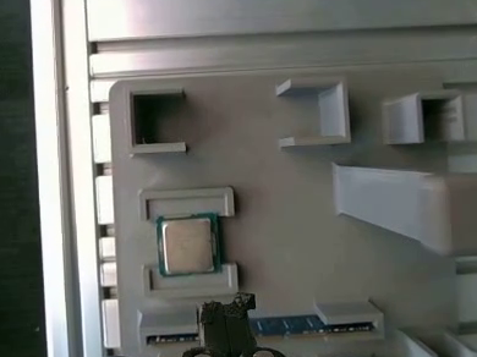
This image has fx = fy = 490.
Query: What's the range from the camera to the grey holder block at (453, 212)?
Result: 17.3 centimeters
Query: So how far away from us is the square silver-topped cpu in this picture?
Result: 29.5 centimeters
Query: With the gripper opened to 5 centimeters, will the square silver-topped cpu fit between the fingers? Answer yes or no.
Result: yes
